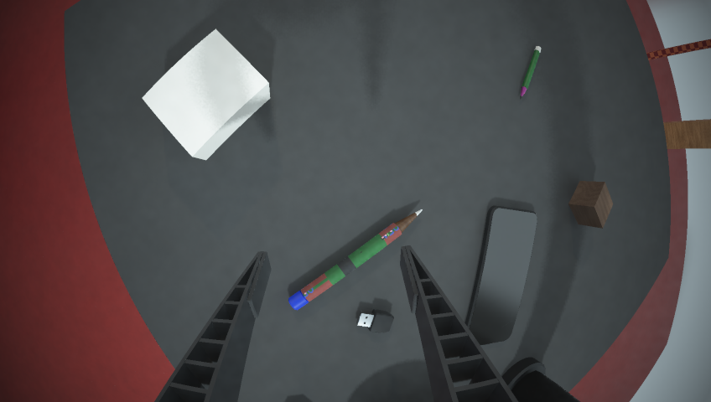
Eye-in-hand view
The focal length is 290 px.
Prompt: I wonder which is closer to the gripper fingertips, the marker at pixel (350, 262) or the cube at pixel (591, 203).
1: the marker
2: the cube
Response: 1

Prompt: What vertical correction in the tool frame aligns the tool tip with the plug?
1: 100 millimeters down
2: 100 millimeters up
Response: 1

Prompt: Tell me if the tool tip is pointed at the surface at (383, 63) with no more than 50 millimeters of miss.
1: No
2: Yes
Response: 1

Prompt: Under 100 millimeters from my fingertips to the pen at pixel (530, 70)?
1: No
2: Yes
Response: 1

